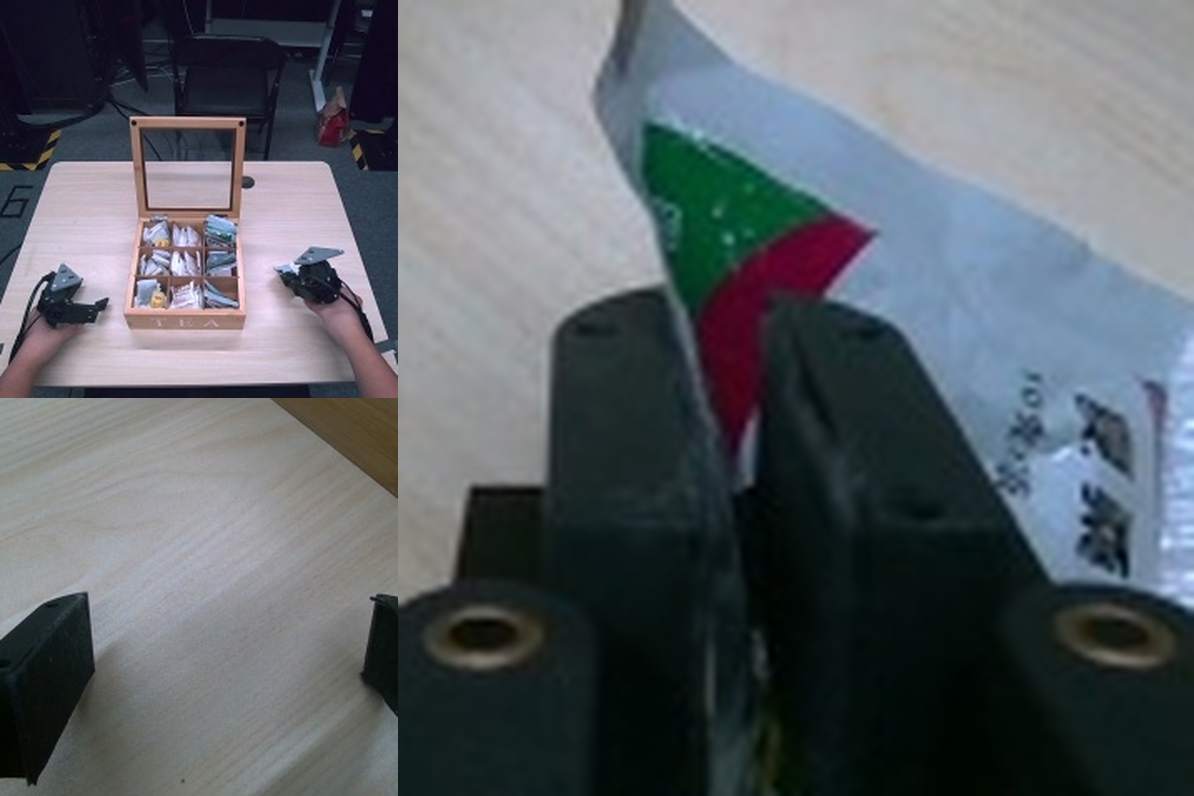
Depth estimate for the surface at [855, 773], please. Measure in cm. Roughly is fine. Roughly 8 cm from the viewpoint.
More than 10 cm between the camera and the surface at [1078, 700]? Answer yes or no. No
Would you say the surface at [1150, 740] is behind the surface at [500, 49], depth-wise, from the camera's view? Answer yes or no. No
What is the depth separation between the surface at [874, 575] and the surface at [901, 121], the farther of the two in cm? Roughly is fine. The surface at [901, 121] is 8 cm farther back.
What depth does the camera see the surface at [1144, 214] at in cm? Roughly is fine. About 16 cm.
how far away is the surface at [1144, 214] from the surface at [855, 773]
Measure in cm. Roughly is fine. Just about 9 cm.
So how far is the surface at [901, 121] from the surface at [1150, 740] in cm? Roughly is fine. Estimated: 10 cm.
